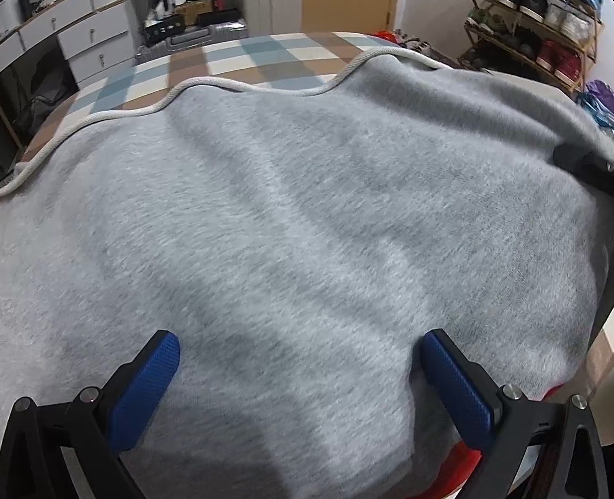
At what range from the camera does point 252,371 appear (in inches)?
4.00

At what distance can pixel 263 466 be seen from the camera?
8.3 cm

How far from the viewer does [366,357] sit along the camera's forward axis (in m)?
0.105

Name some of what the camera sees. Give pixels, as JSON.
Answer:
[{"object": "big grey sweatshirt", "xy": [299, 233]}]

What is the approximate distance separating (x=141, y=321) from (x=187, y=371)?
3.5 centimetres

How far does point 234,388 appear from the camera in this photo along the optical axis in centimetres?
9.9

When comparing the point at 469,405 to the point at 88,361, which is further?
the point at 88,361

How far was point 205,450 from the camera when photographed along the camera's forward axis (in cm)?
8.4

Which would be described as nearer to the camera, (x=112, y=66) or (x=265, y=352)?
(x=265, y=352)

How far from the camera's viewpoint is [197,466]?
0.081m

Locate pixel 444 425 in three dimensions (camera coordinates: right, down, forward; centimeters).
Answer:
(5.8, 7.3, 9.1)

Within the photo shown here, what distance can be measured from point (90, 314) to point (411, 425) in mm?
159

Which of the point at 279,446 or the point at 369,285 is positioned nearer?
the point at 279,446

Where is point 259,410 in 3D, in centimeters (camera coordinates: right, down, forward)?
(-1.8, 6.1, 9.5)

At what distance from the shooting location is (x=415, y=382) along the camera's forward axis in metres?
0.102

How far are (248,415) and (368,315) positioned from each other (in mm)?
63

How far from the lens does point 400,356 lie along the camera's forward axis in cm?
10.7
